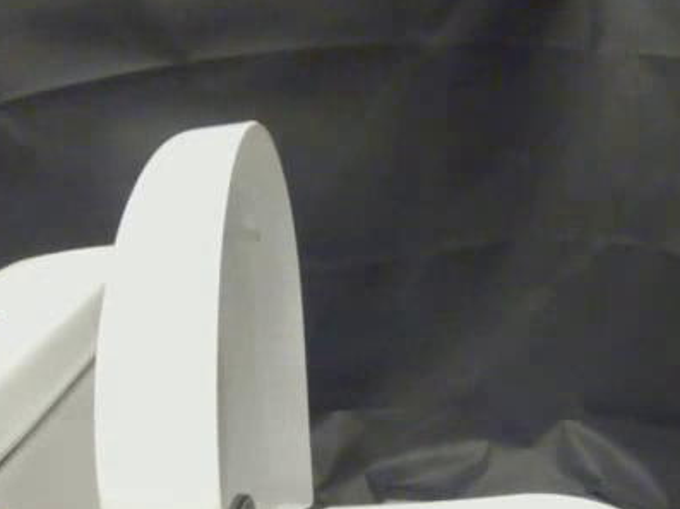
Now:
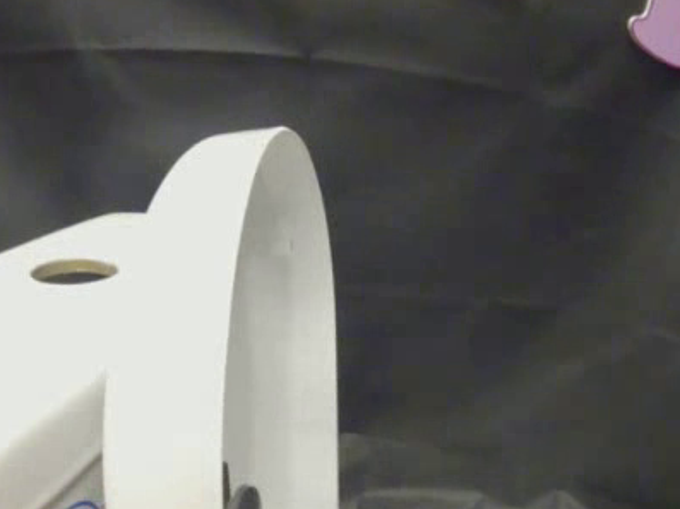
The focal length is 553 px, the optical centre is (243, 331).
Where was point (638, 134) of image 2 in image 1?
[533, 54]
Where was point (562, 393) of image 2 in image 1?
[539, 325]
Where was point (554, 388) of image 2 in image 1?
[528, 322]
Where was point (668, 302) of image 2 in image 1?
[617, 212]
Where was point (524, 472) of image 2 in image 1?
[527, 410]
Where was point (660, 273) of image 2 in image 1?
[599, 185]
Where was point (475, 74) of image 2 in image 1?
[348, 37]
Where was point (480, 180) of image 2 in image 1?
[386, 138]
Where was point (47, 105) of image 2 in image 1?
out of view
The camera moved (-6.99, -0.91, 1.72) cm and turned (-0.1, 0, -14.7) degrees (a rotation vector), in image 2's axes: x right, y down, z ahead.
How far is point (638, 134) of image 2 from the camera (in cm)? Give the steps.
Match in image 1: (533, 54)
Lens distortion: too large to triangulate
Estimated depth: about 69.1 cm
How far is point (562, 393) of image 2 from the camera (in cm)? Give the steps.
Match in image 1: (539, 325)
Lens distortion: too large to triangulate
Estimated depth: about 98.1 cm
